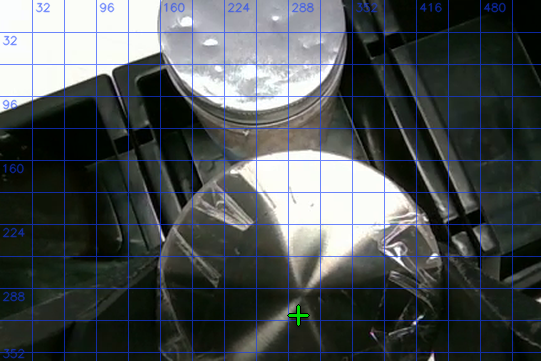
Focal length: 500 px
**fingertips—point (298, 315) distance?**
Distance is 4.1 cm.

